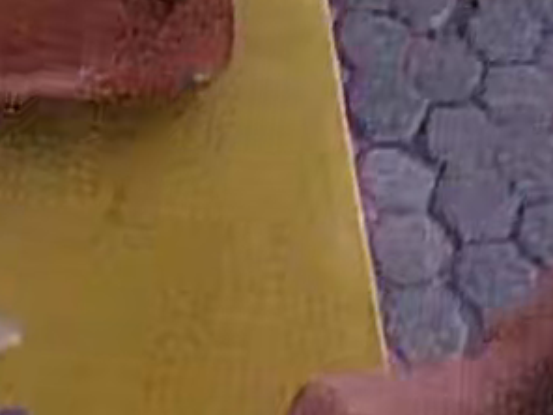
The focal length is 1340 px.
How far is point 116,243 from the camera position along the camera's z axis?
71.4 cm

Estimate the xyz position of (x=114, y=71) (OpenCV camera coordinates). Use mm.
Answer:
(-84, -70, 699)

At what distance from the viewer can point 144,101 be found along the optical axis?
2.323 feet

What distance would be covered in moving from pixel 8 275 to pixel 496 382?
334mm

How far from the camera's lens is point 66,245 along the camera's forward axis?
70.4 centimetres

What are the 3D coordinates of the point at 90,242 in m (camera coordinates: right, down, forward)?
(-0.098, 0.018, 0.709)

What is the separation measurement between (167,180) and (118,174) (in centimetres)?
2.7

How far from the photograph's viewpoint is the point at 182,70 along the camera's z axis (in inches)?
27.89

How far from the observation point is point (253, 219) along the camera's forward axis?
0.733 meters

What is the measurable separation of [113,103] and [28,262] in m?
0.094

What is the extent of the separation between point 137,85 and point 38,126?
56mm

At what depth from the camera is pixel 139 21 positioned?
698 millimetres

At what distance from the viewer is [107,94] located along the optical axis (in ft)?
2.303

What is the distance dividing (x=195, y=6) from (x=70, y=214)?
0.127 m

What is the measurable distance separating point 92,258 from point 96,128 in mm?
69

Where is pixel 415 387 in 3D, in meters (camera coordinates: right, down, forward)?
(0.045, 0.058, 0.432)

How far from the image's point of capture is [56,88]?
698 mm

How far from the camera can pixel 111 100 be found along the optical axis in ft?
2.305
